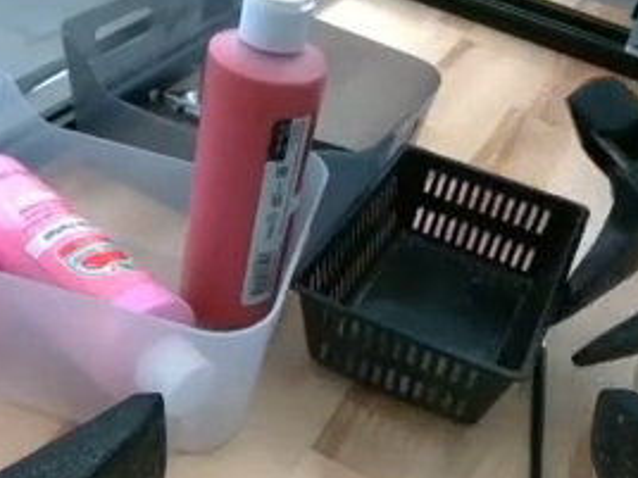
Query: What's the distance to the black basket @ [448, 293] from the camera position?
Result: 0.44 m
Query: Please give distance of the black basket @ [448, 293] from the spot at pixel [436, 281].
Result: 0.01 m
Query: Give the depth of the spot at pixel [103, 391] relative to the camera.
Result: 0.31 m
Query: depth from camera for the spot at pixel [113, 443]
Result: 0.09 m
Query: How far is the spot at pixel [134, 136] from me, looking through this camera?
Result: 0.44 m
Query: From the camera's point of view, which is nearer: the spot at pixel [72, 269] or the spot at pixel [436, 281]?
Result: The spot at pixel [72, 269]
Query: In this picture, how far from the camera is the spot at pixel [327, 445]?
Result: 0.34 m
